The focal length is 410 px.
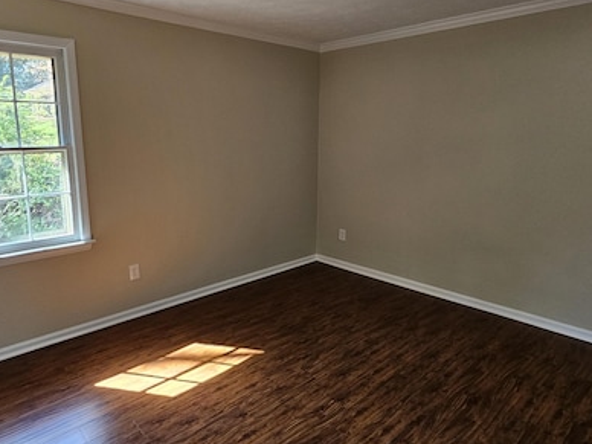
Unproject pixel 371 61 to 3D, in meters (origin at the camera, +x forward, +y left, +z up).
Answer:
(3.92, -0.70, 1.53)

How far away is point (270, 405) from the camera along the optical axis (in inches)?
90.5

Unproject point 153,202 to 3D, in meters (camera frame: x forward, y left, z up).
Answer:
(3.20, 1.15, 0.17)

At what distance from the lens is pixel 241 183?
3840mm

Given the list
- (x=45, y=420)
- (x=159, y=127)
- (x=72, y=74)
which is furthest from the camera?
(x=159, y=127)

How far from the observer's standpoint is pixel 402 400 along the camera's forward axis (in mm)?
2402

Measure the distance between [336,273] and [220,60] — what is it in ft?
7.87

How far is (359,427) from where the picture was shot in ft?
7.11

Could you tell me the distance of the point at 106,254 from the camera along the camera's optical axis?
296 centimetres

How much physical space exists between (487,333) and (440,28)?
243 cm

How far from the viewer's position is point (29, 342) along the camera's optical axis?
267cm

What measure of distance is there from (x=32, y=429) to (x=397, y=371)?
2055 mm

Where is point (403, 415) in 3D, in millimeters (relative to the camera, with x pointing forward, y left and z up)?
(2276, -551, -1010)

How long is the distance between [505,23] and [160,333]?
3.42m

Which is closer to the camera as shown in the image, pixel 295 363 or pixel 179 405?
pixel 179 405

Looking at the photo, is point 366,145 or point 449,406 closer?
point 449,406

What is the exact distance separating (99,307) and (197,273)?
2.88ft

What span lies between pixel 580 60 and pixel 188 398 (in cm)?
329

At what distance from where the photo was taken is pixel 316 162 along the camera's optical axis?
179 inches

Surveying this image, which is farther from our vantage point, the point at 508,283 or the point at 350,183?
the point at 350,183

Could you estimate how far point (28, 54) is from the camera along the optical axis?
240cm

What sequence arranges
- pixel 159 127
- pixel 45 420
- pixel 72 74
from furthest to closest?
pixel 159 127, pixel 72 74, pixel 45 420

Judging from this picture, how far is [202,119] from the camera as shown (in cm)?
339
